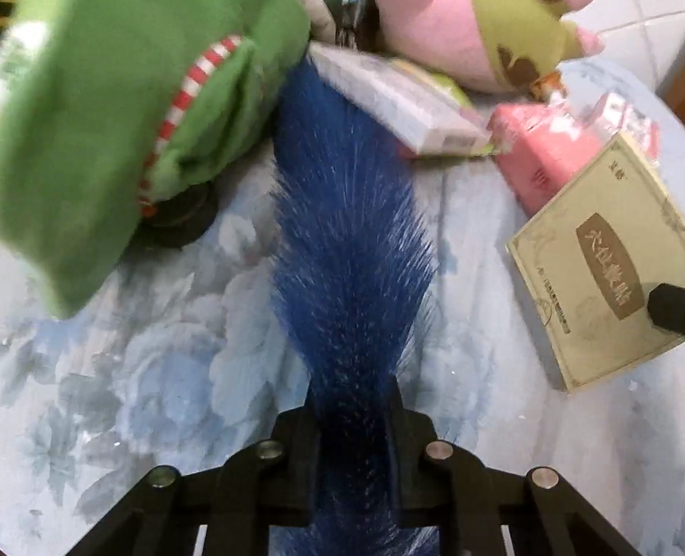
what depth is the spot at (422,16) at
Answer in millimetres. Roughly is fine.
207mm

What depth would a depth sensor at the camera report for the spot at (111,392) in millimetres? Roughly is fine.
163mm

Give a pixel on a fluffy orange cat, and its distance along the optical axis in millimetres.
Not in frame

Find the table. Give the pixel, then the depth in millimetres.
(136,365), 172mm

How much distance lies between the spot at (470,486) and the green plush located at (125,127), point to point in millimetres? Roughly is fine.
140mm

